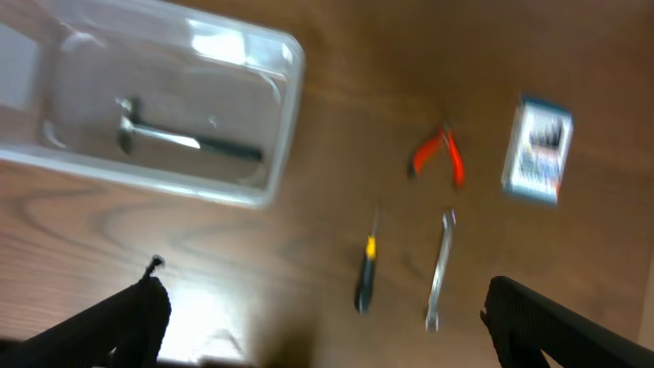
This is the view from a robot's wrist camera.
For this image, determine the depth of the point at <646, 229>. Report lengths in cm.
51.7 cm
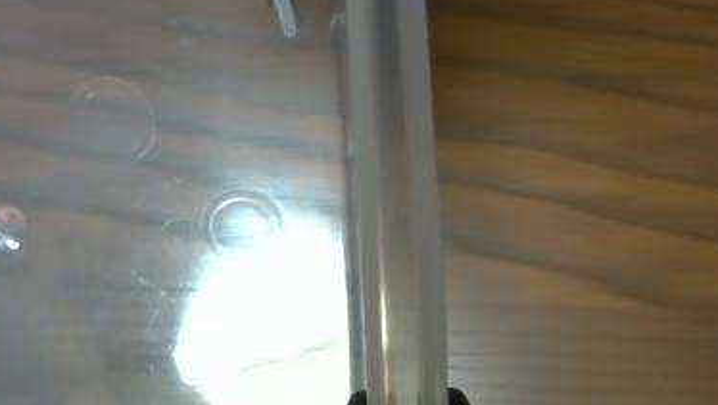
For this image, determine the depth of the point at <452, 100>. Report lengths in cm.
14.9 cm
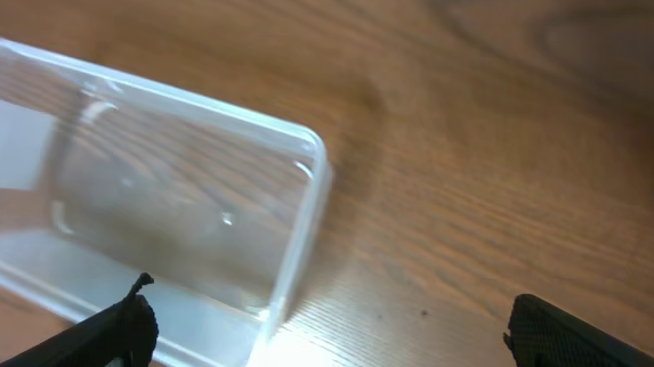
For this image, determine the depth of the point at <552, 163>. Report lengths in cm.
30.8 cm
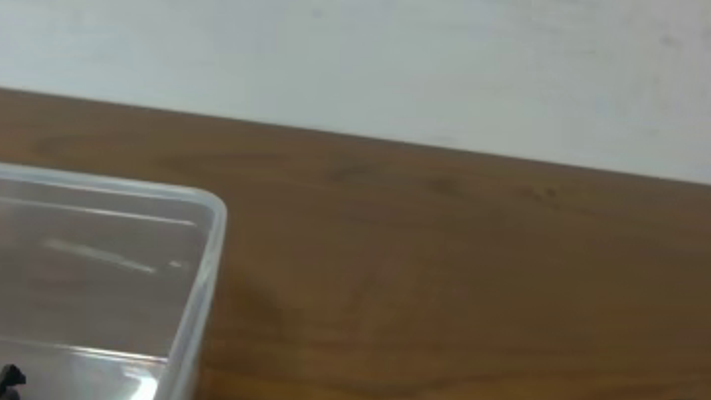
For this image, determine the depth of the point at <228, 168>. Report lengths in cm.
52.7 cm
